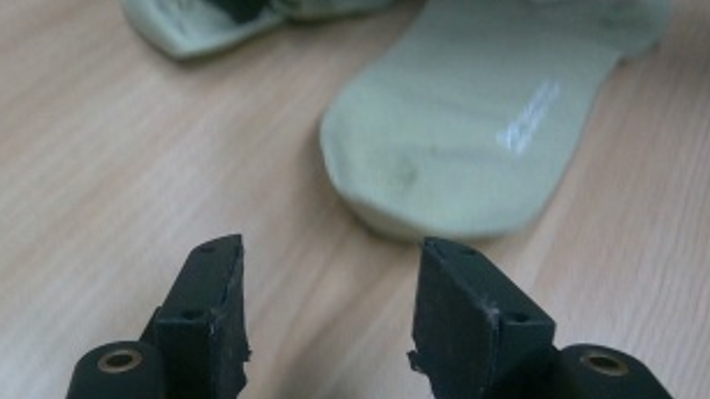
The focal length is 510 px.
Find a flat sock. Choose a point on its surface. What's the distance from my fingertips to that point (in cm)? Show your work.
Where the fingertips would meet: pixel (328, 296), depth ≈ 11.4 cm
Flat sock: pixel (467, 124), depth ≈ 18.0 cm
Forward = object depth - fingertip depth = 18.0 - 11.4 = 6.6 cm
Right of the fingertips ≈ 5.5 cm
Down from the fingertips ≈ -5.7 cm
Total distance = sqrt(forward^2 + right^2 + down^2) = sqrt(6.6^2 + 5.5^2 + (-5.7)^2) = 10.3 cm
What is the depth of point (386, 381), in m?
0.133
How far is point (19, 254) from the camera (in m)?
0.144
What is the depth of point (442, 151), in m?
0.170
